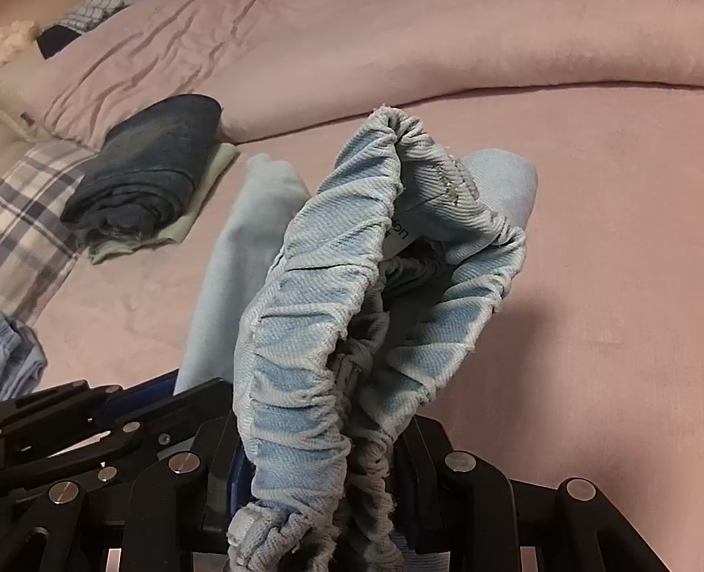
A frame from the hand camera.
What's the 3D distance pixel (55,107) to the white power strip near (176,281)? I can't spot any white power strip.
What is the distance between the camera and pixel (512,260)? approximately 0.090 m
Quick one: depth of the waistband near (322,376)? approximately 0.068 m
